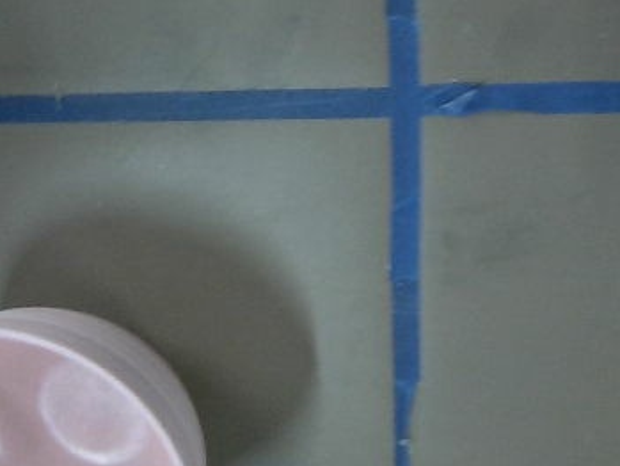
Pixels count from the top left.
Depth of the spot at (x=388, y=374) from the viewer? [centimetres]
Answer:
In camera coordinates, the spot at (x=388, y=374) has a depth of 29.6 centimetres.
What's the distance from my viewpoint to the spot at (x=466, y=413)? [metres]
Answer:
The spot at (x=466, y=413) lies at roughly 0.296 metres from the camera.
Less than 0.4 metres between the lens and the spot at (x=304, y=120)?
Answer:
yes
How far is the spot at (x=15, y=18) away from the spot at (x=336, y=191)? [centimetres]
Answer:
The real-world distance between the spot at (x=15, y=18) and the spot at (x=336, y=191) is approximately 12.1 centimetres.
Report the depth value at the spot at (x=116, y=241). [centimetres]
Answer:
Looking through the camera, the spot at (x=116, y=241) is about 30.0 centimetres away.
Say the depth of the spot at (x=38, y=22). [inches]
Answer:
The spot at (x=38, y=22) appears at a camera distance of 10.9 inches.
